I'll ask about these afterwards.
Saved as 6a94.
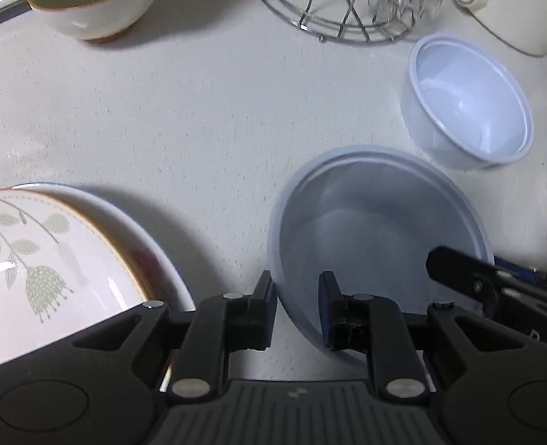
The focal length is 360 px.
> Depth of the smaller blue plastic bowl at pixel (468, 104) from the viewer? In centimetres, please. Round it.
Approx. 28 centimeters
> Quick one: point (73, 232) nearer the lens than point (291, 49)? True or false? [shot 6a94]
True
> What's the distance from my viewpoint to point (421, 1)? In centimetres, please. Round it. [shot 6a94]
Approx. 23 centimeters
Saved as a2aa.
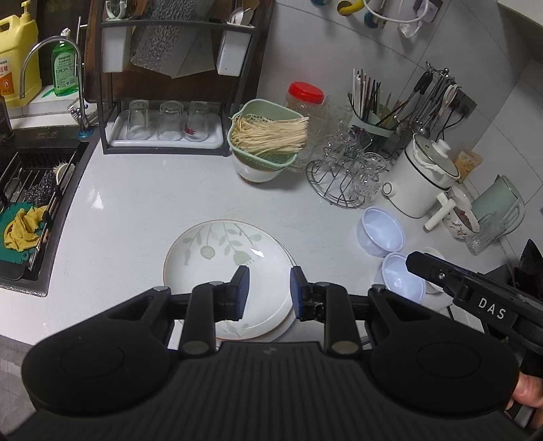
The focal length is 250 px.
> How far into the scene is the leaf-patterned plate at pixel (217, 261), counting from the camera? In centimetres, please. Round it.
Approx. 38 centimeters
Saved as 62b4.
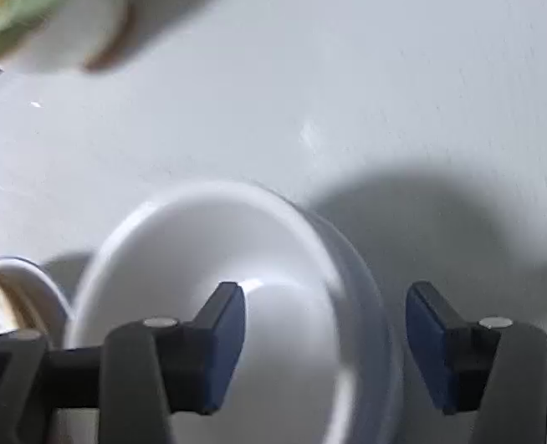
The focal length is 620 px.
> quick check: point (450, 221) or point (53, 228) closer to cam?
Point (450, 221)
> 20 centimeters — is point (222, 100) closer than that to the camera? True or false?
False
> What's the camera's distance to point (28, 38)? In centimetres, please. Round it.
Approx. 31 centimeters
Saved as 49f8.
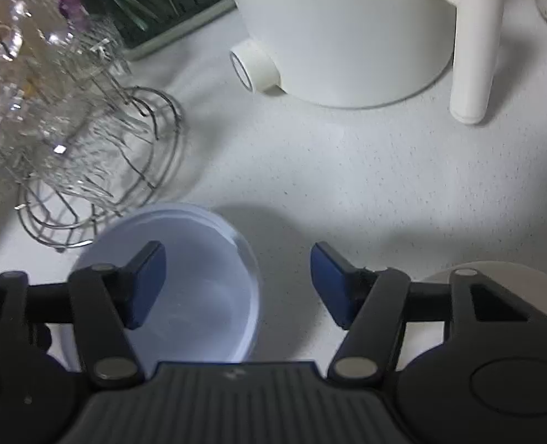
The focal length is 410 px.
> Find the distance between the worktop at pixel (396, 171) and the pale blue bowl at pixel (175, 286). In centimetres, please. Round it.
Approx. 15 centimeters
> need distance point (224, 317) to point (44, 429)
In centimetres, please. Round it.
Approx. 19 centimeters
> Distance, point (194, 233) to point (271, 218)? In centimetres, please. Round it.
Approx. 5 centimeters
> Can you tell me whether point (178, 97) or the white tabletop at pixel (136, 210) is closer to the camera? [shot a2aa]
The white tabletop at pixel (136, 210)
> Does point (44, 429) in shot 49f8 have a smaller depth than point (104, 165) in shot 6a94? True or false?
True
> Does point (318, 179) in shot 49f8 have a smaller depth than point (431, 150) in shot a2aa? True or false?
True
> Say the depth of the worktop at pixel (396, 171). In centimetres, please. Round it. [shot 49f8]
Approx. 25 centimeters
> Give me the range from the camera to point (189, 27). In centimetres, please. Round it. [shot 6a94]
Approx. 26 centimeters
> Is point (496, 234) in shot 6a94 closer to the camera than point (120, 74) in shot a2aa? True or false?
True
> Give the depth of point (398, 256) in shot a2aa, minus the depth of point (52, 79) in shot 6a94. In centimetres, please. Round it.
24 centimeters
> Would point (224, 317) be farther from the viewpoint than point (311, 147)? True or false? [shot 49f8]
False
